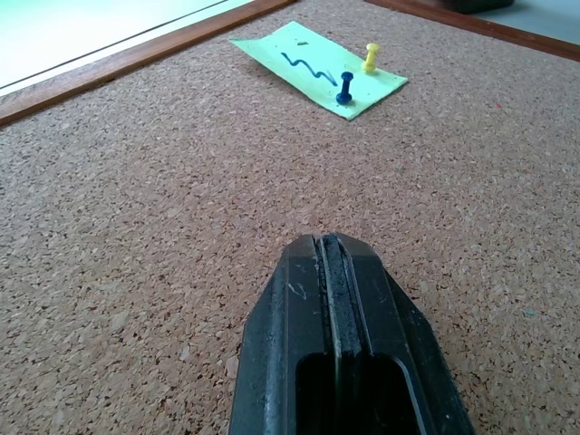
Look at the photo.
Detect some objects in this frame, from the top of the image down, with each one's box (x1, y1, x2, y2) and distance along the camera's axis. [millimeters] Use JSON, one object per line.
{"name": "green paper note", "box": [231, 22, 407, 120], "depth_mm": 192}
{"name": "yellow push pin", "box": [362, 43, 380, 73], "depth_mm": 187}
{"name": "blue push pin", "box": [336, 72, 353, 105], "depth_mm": 167}

